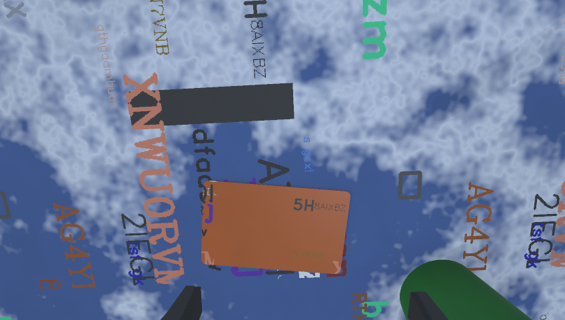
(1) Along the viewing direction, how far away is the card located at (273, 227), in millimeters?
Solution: 195 millimeters
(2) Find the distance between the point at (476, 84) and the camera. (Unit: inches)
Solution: 6.9 inches
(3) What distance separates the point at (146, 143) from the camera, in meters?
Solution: 0.185 meters
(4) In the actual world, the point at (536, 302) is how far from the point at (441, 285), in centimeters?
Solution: 8.5 centimeters
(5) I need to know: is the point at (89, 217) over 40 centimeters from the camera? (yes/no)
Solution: No
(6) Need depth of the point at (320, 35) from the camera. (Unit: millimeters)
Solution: 171 millimeters
